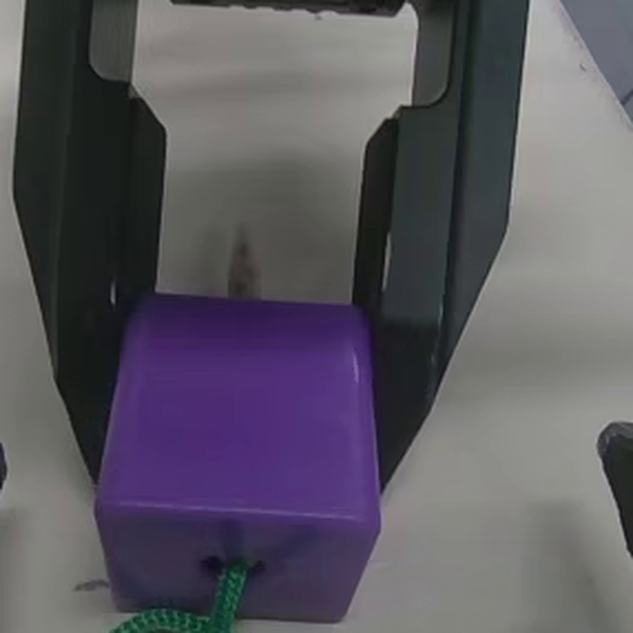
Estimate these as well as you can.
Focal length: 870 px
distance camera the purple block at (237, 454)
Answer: 3.6 inches
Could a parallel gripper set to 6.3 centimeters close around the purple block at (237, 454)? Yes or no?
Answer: yes
